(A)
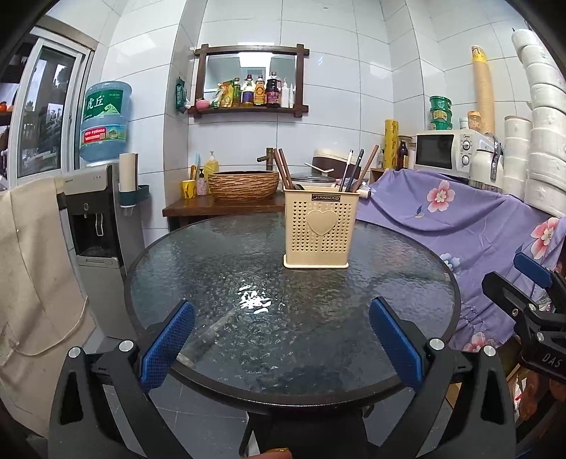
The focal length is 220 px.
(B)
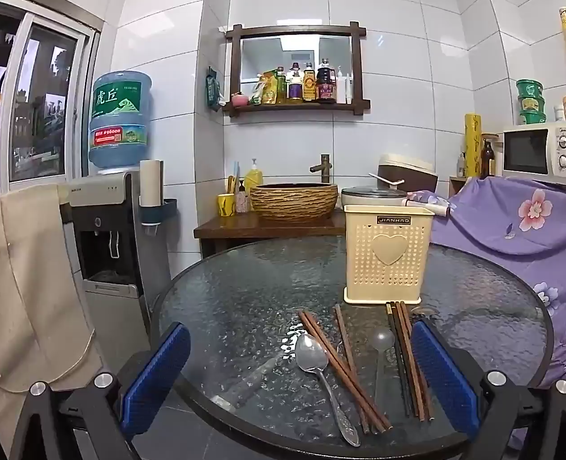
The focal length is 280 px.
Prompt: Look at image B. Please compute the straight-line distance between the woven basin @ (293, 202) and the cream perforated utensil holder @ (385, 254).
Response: 67.1 centimeters

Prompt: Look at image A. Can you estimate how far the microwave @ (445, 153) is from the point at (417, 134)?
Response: 26.6 centimeters

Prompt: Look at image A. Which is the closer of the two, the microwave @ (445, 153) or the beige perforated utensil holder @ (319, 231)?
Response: The beige perforated utensil holder

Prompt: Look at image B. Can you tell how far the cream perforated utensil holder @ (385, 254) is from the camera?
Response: 40.5 centimeters

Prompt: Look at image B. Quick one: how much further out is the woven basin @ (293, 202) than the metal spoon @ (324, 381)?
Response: 78.9 centimeters

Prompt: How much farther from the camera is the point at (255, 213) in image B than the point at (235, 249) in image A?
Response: 84.4 centimeters

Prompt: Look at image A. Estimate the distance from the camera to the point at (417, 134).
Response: 100.3 centimeters

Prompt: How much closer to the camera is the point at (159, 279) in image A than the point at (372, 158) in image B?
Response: 103.3 centimeters

